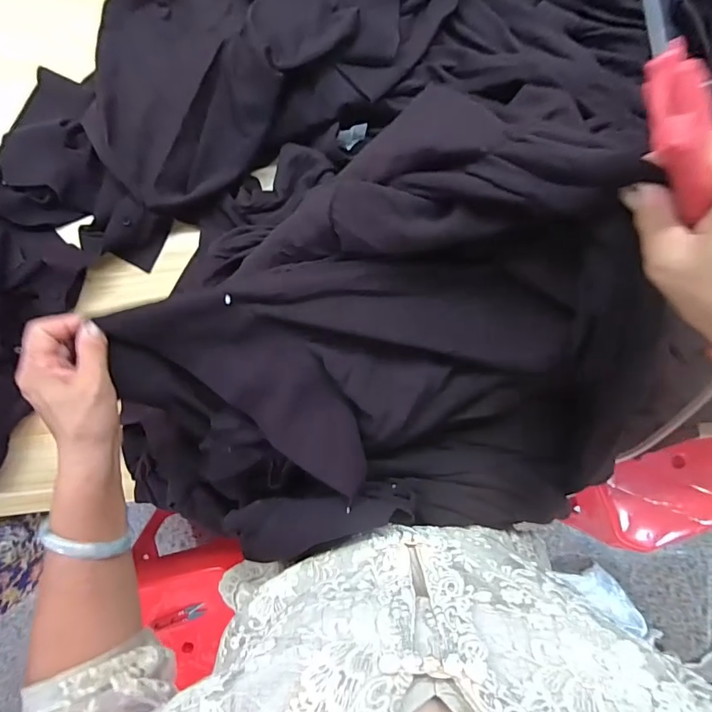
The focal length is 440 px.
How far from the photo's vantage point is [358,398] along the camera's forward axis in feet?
1.237

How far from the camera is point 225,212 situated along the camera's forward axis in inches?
21.91

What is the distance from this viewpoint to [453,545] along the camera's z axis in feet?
1.117

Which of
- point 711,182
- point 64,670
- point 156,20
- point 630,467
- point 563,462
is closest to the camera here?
point 711,182

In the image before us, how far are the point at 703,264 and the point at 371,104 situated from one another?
1.252 ft

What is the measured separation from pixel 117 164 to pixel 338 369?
37.1 cm

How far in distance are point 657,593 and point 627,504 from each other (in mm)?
699

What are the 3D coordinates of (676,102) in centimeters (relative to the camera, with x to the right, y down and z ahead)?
(15.3, -12.0, 23.8)

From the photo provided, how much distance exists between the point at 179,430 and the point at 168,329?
0.119 m

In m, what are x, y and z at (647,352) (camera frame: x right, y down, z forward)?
(0.222, 0.000, 0.360)

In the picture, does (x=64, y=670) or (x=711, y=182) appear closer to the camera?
(x=711, y=182)

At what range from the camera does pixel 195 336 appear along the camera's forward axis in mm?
371

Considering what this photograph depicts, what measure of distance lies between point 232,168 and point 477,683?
543 millimetres

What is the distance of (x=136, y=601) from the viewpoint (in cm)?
35.4

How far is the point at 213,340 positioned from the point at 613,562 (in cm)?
141.6

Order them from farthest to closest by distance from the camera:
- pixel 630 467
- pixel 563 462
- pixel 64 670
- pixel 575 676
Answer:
pixel 630 467 → pixel 563 462 → pixel 64 670 → pixel 575 676

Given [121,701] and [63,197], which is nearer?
[121,701]

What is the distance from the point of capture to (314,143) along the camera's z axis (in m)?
0.548

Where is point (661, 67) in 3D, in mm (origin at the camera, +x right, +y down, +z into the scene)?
(146, -138, 240)

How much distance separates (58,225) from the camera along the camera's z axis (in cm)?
55.6

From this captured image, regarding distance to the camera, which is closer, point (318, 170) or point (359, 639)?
point (359, 639)

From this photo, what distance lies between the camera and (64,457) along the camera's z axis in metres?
0.312

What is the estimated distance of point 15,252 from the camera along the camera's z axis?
1.690 ft
